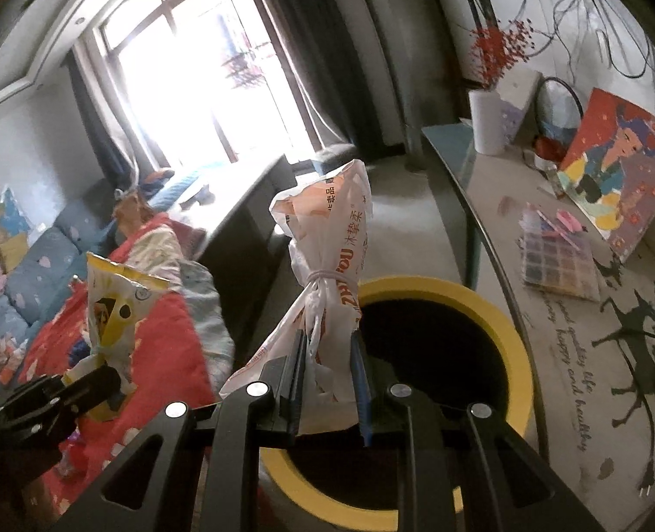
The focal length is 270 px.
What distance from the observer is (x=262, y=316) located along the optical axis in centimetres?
109.3

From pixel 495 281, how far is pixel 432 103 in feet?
4.482

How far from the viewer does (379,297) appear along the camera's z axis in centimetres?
31.6

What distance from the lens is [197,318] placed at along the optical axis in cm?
35.4

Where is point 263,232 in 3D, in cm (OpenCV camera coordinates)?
(-29.2, -15.4, 118.4)

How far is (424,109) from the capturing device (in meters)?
1.324

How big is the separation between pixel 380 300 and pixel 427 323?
68 mm

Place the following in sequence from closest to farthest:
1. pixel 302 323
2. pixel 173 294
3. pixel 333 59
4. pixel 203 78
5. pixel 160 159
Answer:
pixel 302 323 → pixel 173 294 → pixel 333 59 → pixel 203 78 → pixel 160 159

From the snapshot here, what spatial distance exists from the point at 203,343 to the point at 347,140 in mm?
1775

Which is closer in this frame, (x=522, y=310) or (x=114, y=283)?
(x=114, y=283)

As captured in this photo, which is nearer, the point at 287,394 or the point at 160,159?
the point at 287,394

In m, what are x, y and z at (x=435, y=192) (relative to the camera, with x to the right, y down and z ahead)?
(0.443, -0.302, 1.004)

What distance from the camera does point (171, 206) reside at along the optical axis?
1398mm

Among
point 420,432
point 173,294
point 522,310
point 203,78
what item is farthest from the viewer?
point 203,78

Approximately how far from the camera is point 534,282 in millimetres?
301

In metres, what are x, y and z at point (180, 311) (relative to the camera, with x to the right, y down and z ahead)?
(-0.195, 0.059, 0.310)

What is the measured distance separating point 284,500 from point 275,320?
2.971 feet

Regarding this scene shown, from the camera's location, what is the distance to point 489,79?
53.4 cm

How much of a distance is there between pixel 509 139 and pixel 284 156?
1.166 metres

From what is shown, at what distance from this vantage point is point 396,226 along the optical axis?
4.174ft

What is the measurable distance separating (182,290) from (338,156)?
57.55 inches

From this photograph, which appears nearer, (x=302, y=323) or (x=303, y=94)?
(x=302, y=323)

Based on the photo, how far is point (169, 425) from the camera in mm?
55
